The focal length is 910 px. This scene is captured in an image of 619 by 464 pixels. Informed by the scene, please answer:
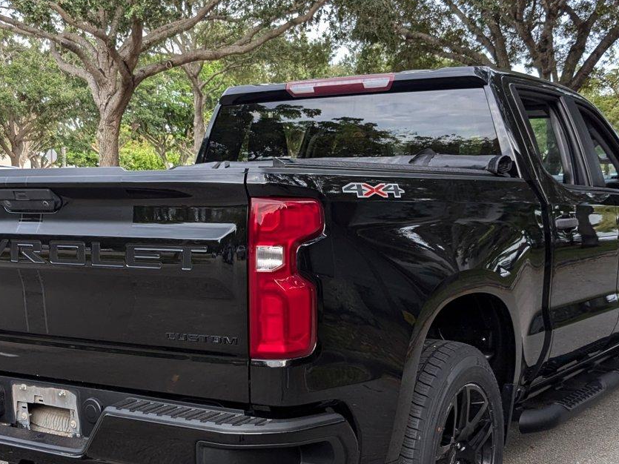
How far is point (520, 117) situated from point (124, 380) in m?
2.30

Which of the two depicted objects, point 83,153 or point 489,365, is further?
point 83,153

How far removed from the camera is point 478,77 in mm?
4202

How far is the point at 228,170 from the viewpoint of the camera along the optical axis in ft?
9.17

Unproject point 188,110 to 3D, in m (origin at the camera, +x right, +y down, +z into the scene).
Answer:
(-6.06, -6.08, 45.90)

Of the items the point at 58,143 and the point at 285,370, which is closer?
the point at 285,370

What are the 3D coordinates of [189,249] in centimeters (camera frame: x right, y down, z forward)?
(-37, 5, 278)

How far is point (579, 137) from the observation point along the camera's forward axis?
5.05 m

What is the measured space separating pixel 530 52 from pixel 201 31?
10.7 meters

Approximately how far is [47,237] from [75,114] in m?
43.4

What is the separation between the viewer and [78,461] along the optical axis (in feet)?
9.69

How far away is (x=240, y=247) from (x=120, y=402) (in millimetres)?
686

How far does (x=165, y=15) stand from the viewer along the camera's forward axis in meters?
18.8

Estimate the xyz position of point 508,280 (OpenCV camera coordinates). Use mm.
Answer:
(800, 199, 3745)

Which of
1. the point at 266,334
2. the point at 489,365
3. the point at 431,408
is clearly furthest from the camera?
the point at 489,365

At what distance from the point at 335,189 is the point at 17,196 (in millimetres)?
1122

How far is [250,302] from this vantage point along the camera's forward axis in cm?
269

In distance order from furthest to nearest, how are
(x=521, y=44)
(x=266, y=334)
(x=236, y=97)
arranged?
(x=521, y=44)
(x=236, y=97)
(x=266, y=334)

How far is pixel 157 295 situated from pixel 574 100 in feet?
10.3

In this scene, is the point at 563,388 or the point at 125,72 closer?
the point at 563,388

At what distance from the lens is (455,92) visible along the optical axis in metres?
4.26

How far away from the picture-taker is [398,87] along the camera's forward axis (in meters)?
4.33

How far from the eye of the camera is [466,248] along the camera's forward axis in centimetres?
343
